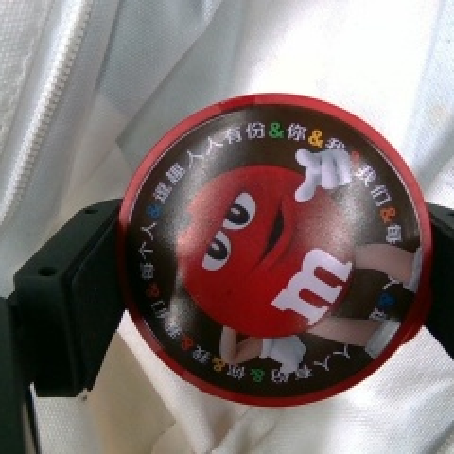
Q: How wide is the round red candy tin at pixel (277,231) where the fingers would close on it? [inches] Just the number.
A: 2.3
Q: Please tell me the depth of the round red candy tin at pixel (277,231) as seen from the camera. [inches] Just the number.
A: 2.9
